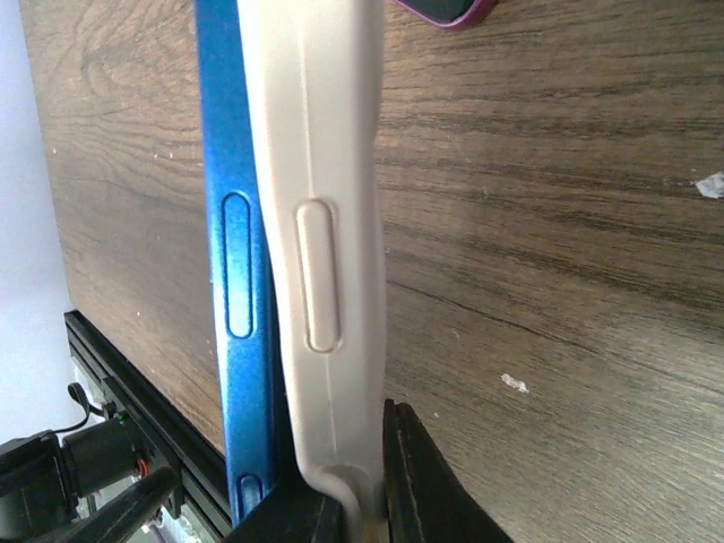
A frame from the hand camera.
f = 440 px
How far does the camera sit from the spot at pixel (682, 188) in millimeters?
103
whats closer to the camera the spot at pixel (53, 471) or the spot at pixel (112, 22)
spot at pixel (112, 22)
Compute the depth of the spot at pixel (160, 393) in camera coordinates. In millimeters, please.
423
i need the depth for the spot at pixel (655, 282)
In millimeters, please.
110
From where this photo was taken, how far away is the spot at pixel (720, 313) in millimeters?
102
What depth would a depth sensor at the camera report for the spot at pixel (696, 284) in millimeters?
104
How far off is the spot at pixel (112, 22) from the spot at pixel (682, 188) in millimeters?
379
